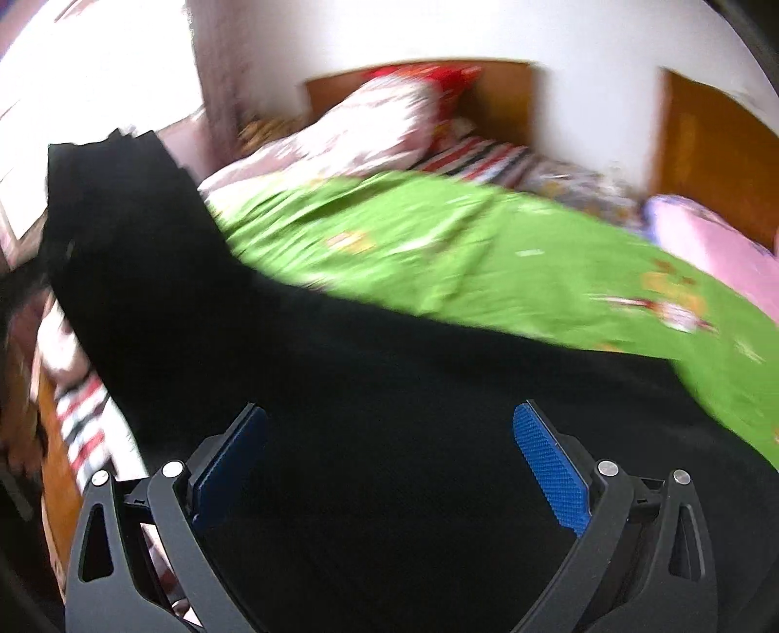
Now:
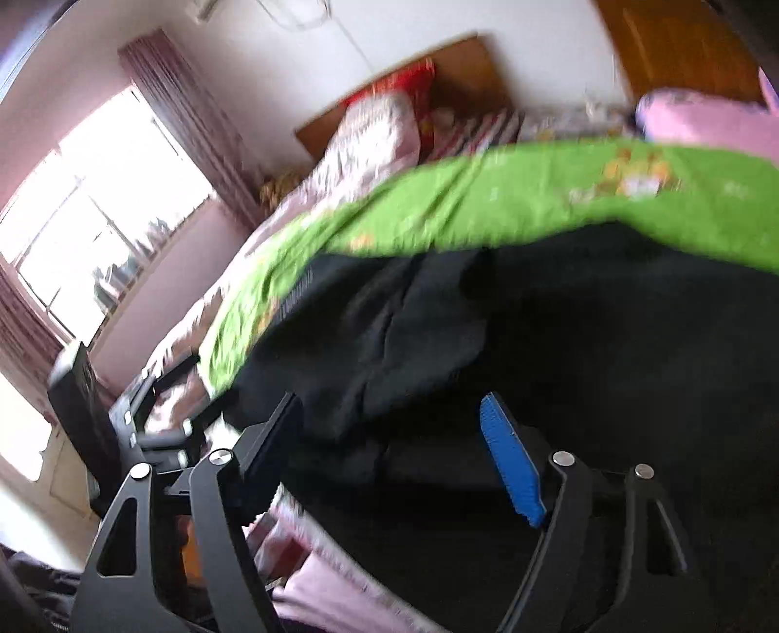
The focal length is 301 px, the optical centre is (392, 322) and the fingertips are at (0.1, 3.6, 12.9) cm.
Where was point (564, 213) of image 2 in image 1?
[607, 318]
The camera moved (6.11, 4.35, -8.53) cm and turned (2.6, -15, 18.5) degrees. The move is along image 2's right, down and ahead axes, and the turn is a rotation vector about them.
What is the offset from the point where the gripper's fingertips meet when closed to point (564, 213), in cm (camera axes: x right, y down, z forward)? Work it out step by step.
In image 1: (607, 318)
Lens distortion: too large to triangulate
Estimated depth ≈ 25.3 cm
Right of the camera ≈ 17.4 cm
Down from the camera ≈ -11.1 cm
From the fingertips = (right, down, depth) − fingertips = (17.4, -11.1, 25.3) − (0.1, 3.6, 12.9) = (17.3, -14.7, 12.4) cm
Is that point where the fingertips would close? no
